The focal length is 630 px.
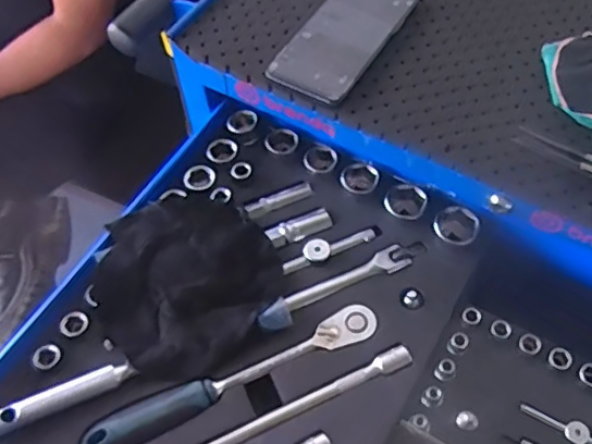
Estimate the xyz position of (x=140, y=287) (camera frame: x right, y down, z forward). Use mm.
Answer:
(-127, 55, 532)

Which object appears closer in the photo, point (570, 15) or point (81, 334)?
point (81, 334)

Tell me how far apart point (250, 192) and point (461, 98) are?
20.9 centimetres

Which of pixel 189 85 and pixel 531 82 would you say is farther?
pixel 189 85

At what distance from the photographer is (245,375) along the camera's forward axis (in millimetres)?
502

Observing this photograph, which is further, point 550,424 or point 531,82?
point 531,82

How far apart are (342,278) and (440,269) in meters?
0.09

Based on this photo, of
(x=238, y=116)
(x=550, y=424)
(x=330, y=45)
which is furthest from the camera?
(x=238, y=116)

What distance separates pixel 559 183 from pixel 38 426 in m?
0.44

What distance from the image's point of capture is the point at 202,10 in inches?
23.99

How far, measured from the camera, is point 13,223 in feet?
3.23

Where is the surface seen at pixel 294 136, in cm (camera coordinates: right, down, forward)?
(-0.1, -8.2, 61.9)

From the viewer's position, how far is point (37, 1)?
1.03m

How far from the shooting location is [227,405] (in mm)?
490

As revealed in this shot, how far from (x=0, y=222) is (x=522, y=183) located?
78.9cm

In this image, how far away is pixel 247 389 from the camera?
0.50m

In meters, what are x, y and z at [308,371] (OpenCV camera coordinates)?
(0.010, 0.121, 0.502)

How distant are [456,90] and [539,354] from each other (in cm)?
23.8

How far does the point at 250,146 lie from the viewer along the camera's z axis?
2.026 ft

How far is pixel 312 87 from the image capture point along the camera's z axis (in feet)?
1.81

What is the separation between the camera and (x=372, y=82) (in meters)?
0.56

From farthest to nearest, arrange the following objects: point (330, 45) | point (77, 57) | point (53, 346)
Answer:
point (77, 57) > point (330, 45) > point (53, 346)

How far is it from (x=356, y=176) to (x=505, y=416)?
0.25 metres
